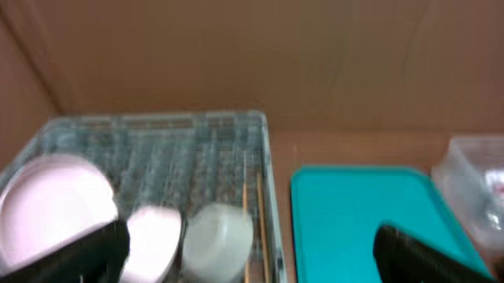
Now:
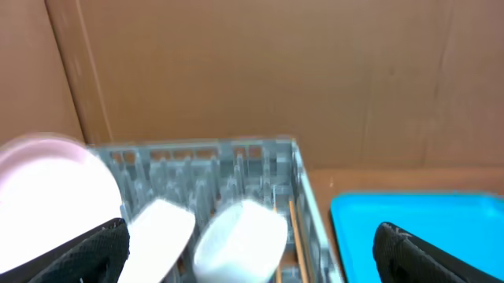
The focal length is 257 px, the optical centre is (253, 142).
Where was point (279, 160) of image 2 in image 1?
[251, 130]
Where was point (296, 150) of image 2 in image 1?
[265, 126]
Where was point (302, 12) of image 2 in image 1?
out of view
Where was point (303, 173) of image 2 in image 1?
[270, 162]
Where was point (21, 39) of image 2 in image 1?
out of view
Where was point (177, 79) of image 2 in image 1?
[145, 44]
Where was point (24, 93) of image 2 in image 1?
out of view
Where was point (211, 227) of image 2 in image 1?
[195, 224]
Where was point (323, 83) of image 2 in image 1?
[297, 57]
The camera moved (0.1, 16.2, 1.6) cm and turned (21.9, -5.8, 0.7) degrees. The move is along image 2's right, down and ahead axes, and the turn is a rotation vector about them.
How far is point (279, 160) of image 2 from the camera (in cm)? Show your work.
In image 1: (251, 130)
Lens distortion: small
Without the rotation = (251, 130) rotated by (-21.9, 5.8, -0.7) degrees = (279, 232)
Parallax in y = 232 − 160 = 72 px
Pixels from centre = 232 − 142 = 90 px
Depth = (focal length × move down − pixels from centre × move ahead) / parallax = (257 × 16.2 − 90 × 1.6) / 72 = (4163.4 − 144) / 72 = 4019.4 / 72 = 55.8 cm
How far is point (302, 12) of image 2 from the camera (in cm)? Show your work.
In image 1: out of view, so can't triangulate
Depth by eye ≈ 52.0 cm
